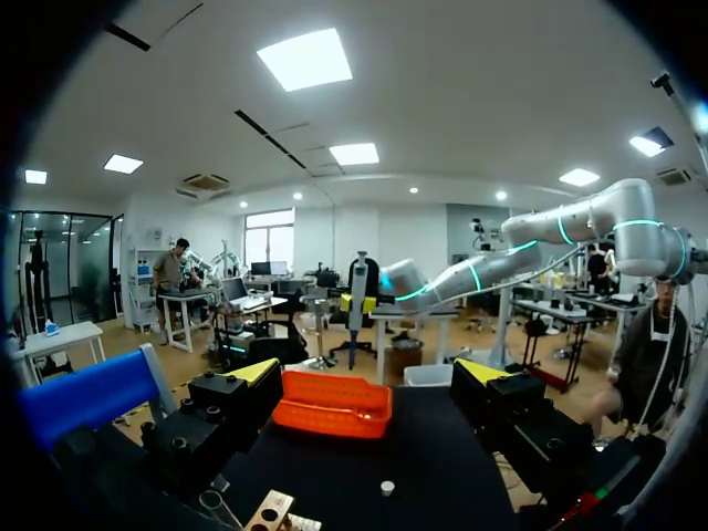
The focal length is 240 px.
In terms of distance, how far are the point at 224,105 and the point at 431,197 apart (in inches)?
169.53

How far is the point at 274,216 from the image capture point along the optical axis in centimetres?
554.0

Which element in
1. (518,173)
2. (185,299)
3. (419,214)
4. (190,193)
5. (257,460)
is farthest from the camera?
(419,214)

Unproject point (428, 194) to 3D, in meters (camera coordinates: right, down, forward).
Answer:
(1.305, -1.698, 4.510)

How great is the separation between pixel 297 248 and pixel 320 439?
5.338 metres

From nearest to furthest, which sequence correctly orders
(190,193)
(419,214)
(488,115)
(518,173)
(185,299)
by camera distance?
(488,115), (185,299), (518,173), (190,193), (419,214)

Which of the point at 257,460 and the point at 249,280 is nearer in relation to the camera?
the point at 257,460

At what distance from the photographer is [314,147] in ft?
8.812

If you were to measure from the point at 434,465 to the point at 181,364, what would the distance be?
9.316 feet

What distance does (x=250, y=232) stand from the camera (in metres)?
5.633

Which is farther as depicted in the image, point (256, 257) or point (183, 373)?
point (256, 257)

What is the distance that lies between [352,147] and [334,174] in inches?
42.60

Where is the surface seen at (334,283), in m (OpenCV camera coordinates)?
(-0.342, 0.080, 2.616)

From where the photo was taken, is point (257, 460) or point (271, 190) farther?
point (271, 190)

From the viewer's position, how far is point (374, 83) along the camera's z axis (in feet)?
4.881

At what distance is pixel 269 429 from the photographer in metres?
0.428

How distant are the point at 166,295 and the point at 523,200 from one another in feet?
22.011

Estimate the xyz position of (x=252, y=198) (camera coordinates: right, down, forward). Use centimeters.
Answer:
(-238.6, -165.8, 438.8)

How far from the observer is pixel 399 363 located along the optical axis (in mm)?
2220

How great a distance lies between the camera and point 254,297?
7.492ft

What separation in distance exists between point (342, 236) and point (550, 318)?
471.6 cm

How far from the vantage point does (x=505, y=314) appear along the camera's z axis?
208.1 centimetres

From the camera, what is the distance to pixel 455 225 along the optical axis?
5.142m
